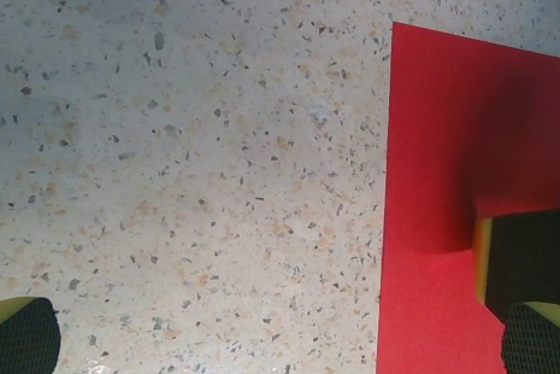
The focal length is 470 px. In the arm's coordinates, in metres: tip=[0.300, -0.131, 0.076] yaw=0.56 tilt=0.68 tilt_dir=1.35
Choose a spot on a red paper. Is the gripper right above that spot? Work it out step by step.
Red paper: pixel (502, 129)
Going straight down, the gripper lands at: (177, 254)
Offset right in the picture ≈ 0.159 m
Offset up in the picture ≈ 0.042 m
Picture right, in the arm's axes = (cos(yaw), sin(yaw)) = (cos(0.56), sin(0.56)) = (0.847, 0.531)
Picture up, in the arm's axes = (-sin(yaw), cos(yaw)) = (-0.531, 0.847)
Move = offset right × picture right + offset up × picture up = 0.159 × (0.847, 0.531) + 0.042 × (-0.531, 0.847) = (0.112, 0.120) m
Goal = tip + move = (0.300, -0.131) + (0.112, 0.120) = (0.412, -0.011) m
Distance to move = √(0.112² + 0.120²) = 0.164 m
Lined up (within 0.02 m)? 0.164 ≥ 0.02, so no
